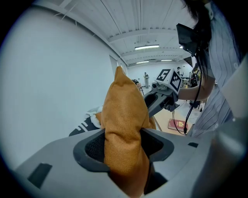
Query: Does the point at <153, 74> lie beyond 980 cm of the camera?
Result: no
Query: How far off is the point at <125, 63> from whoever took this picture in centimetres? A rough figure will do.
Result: 483 cm
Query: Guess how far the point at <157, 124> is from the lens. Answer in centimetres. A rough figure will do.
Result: 80 cm
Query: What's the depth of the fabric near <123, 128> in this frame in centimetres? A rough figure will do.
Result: 8 cm
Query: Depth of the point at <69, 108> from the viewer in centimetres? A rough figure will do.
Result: 66 cm
